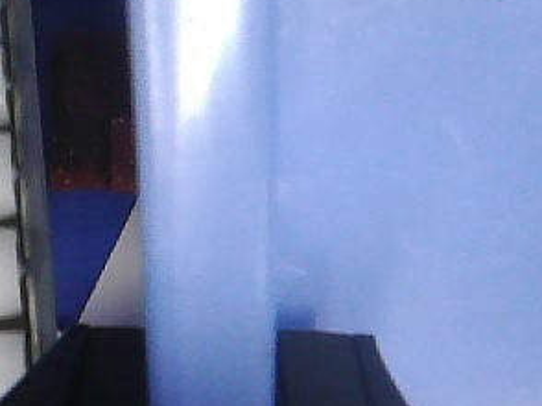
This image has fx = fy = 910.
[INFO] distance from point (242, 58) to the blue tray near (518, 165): 0.089 meters.
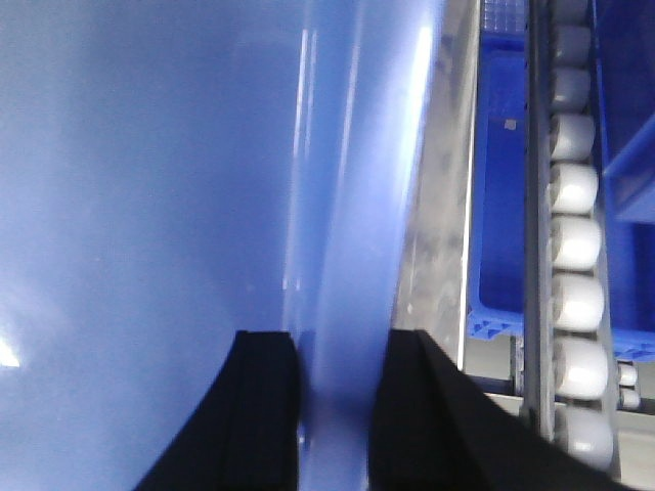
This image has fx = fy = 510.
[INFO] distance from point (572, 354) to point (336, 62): 0.202 meters.
